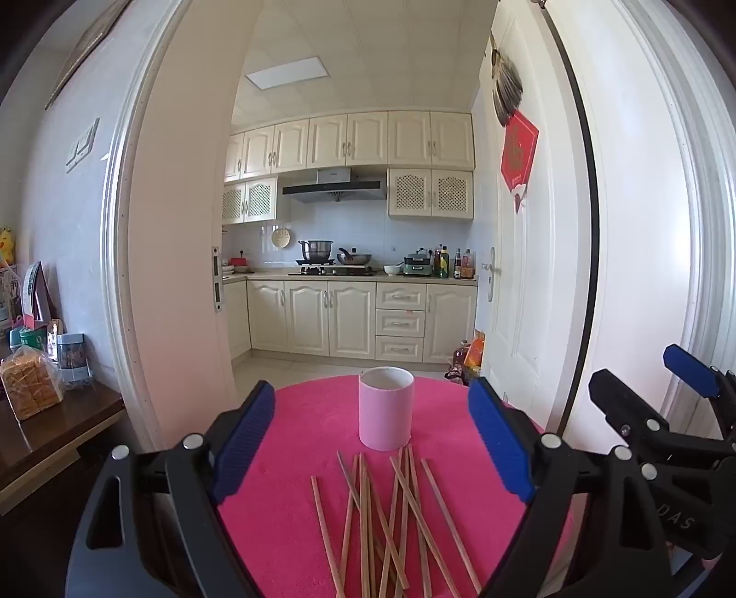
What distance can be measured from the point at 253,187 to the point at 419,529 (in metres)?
3.072

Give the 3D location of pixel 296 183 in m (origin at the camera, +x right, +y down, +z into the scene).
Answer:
(-0.755, -1.263, 2.597)

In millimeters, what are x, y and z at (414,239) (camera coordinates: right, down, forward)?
(419, -667, 2669)

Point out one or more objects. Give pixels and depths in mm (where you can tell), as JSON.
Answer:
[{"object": "pink cylindrical cup", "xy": [385, 410], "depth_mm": 374}, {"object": "bread loaf", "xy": [30, 389]}, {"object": "pink cloth", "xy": [299, 437], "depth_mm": 410}, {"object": "dark wooden sideboard", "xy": [46, 442]}]

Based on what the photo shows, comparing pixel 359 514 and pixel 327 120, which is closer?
pixel 359 514

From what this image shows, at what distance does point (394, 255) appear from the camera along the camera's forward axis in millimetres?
2737

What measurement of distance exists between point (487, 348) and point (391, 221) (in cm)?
177.6

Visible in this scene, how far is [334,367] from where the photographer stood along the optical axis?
2.458 meters

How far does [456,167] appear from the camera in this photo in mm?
2201

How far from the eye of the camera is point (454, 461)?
35.3 centimetres

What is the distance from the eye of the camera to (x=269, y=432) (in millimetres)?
415

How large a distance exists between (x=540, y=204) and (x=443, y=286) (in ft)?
5.198

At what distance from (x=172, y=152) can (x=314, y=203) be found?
2555mm

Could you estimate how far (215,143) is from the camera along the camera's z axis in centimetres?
47.9

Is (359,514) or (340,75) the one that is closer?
(359,514)

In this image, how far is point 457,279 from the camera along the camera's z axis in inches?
90.12

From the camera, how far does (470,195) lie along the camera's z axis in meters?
2.290

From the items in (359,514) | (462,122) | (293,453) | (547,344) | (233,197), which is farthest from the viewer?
(233,197)
